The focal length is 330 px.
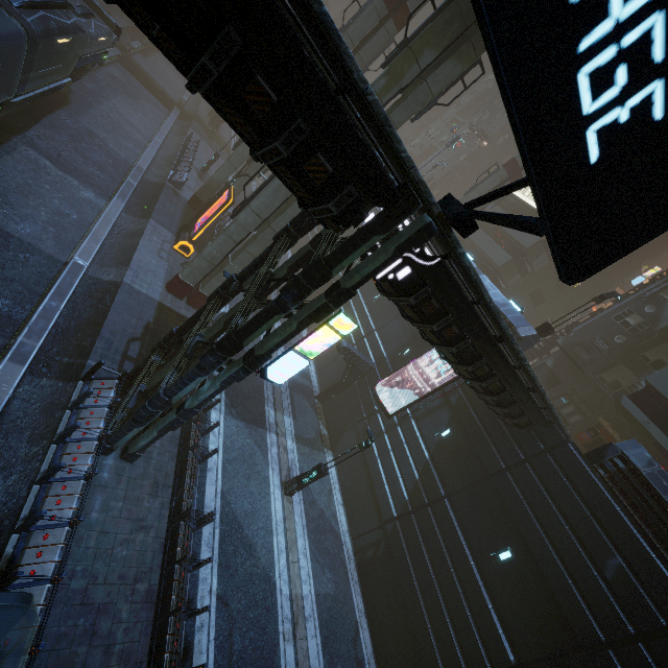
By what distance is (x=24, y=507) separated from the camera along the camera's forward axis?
28.2 feet

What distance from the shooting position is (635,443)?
45.2ft

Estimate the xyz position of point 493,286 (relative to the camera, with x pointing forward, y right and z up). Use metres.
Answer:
(21.36, 10.18, 3.04)

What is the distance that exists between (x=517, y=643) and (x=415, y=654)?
14.0 ft

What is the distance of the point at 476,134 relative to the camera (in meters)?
43.3

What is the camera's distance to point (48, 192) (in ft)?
55.1

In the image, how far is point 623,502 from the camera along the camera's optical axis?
41.4 ft

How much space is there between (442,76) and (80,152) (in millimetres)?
21286

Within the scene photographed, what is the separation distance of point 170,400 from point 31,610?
5.09 metres

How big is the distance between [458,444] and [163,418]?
13881 millimetres

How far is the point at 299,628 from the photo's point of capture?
12.8 m

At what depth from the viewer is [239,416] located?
663 inches

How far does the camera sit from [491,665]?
12531mm

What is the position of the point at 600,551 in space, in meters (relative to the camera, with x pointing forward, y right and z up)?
(12.09, 9.65, -7.87)

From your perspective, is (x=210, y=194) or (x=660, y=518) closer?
(x=660, y=518)

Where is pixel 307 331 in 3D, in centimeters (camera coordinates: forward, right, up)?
(3002, -239, 23)

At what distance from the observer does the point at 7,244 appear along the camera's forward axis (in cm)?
1352

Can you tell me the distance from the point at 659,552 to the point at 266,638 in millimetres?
13880

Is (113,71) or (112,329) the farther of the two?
(113,71)

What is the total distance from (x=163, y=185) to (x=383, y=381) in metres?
21.4

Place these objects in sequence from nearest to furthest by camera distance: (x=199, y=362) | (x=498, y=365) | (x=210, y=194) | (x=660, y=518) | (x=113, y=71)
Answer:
(x=199, y=362)
(x=498, y=365)
(x=660, y=518)
(x=210, y=194)
(x=113, y=71)

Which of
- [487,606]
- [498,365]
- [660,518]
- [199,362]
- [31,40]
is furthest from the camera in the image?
[31,40]

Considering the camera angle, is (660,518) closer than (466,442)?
Yes
